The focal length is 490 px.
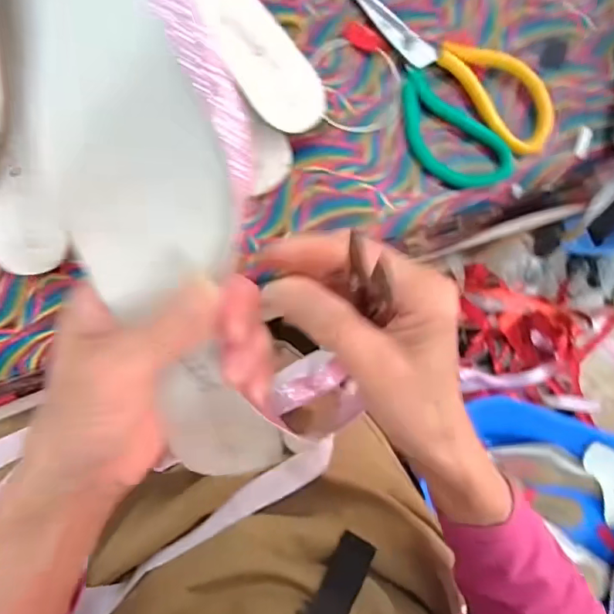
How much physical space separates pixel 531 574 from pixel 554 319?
0.822 m

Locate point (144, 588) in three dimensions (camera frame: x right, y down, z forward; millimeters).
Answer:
(-117, 203, 361)

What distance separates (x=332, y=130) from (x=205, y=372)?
224 millimetres

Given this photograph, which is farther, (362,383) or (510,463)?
(510,463)

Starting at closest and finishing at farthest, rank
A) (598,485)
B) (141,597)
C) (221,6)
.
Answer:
(221,6)
(141,597)
(598,485)

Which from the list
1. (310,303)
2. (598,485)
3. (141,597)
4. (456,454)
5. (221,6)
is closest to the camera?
(310,303)

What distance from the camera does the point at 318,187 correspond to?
362mm

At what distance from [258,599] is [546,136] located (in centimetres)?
38.1

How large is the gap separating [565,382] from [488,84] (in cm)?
80.3

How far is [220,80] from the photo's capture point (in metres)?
0.167

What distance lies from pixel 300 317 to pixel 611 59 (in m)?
0.347

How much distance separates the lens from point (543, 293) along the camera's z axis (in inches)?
41.41

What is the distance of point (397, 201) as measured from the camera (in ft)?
1.179

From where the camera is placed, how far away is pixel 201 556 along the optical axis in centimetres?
35.3

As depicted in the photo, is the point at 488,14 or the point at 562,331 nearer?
the point at 488,14

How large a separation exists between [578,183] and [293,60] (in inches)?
10.24

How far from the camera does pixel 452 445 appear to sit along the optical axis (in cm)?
24.3

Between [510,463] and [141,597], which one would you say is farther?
[510,463]

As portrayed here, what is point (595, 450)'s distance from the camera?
2.953ft

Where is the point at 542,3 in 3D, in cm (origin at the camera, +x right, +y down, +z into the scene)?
(18.6, -23.9, 38.0)

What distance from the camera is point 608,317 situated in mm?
1028

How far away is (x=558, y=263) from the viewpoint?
1.025 m

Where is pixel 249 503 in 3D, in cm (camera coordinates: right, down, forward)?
(-4.3, 15.0, 37.9)
